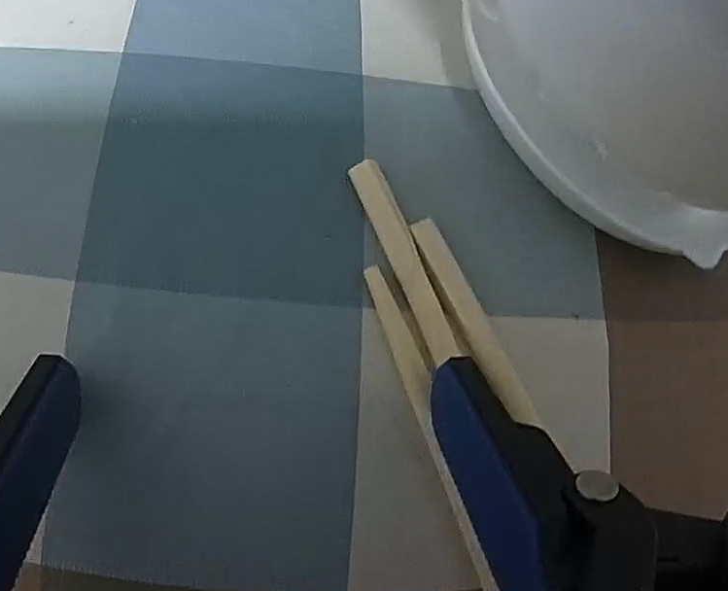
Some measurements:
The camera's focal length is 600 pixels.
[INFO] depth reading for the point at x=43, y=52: 0.13 meters.
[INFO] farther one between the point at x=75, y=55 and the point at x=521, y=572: The point at x=75, y=55.
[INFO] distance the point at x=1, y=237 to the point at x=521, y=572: 0.12 meters.
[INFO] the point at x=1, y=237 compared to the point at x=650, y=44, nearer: The point at x=650, y=44.
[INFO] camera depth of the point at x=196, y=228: 0.13 meters.
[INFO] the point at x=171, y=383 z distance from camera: 0.12 meters.
